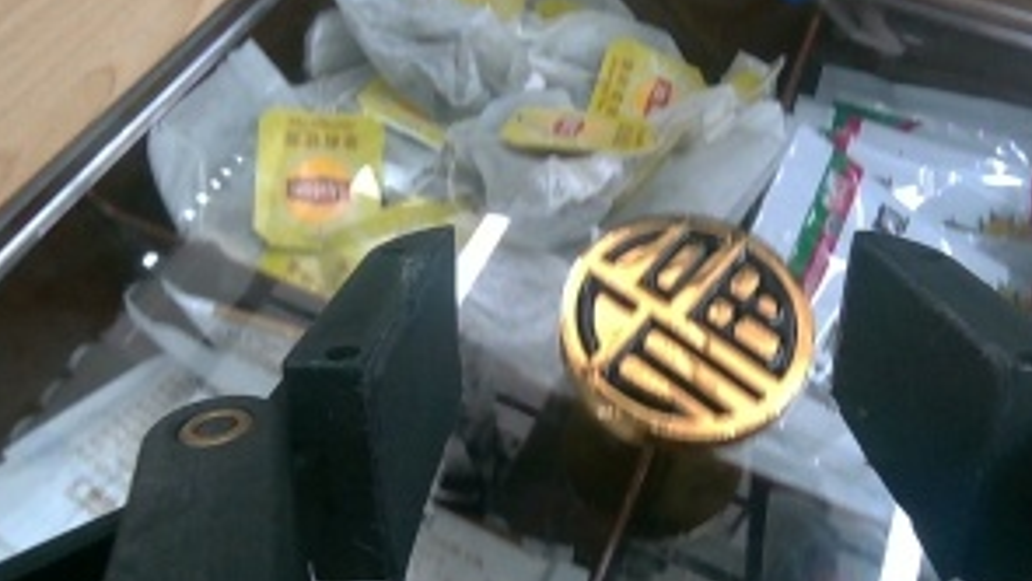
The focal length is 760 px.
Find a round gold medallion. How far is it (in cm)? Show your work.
Position in the image: (687, 327)
Opposite edges: (561, 330), (809, 330)
Span in the image = 809 - 561 = 248 px
Physical span: about 3.2 cm
Depth = focal length * physical span / span in the image = 760 * 3.2 / 248 = 9.8 cm
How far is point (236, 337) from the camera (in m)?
0.140
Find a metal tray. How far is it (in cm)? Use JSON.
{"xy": [50, 218], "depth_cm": 14.6}
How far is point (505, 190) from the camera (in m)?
0.151
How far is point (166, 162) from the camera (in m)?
0.157
